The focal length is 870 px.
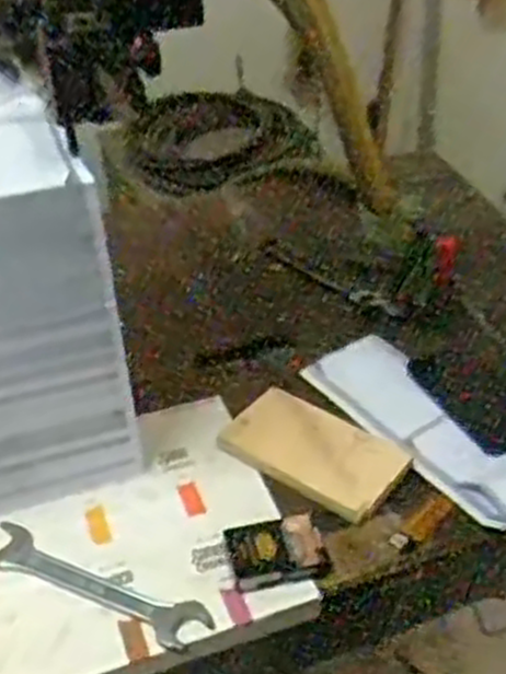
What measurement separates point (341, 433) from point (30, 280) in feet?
1.118

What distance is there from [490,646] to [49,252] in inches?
34.09

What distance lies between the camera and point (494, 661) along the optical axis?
1.178 meters

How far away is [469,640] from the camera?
1197 mm

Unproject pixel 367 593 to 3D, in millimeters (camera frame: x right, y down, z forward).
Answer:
(106, 237, 776)

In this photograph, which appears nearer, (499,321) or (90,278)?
(90,278)

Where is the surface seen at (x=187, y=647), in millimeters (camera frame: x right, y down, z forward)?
(-56, 265, 718)

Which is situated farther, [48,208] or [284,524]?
[284,524]

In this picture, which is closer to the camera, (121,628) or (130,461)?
(121,628)

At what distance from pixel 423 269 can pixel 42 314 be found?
46.9cm

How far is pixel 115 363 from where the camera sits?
2.573 ft

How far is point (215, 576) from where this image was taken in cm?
77.7

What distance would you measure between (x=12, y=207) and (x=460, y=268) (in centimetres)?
53.6

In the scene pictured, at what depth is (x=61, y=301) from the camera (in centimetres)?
73.1

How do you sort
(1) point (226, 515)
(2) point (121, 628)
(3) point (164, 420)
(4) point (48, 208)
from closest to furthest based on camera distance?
1. (4) point (48, 208)
2. (2) point (121, 628)
3. (1) point (226, 515)
4. (3) point (164, 420)

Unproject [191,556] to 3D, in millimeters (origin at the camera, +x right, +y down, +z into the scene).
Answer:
(-58, 205, 796)

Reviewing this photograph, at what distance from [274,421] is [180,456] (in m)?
0.103

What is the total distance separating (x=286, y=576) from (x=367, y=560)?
79 millimetres

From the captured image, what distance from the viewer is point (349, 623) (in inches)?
30.94

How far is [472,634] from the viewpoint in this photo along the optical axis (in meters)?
1.199

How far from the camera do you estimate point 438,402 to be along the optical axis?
899 millimetres

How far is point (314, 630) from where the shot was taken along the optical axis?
2.560 ft

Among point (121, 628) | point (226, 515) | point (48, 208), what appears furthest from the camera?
point (226, 515)
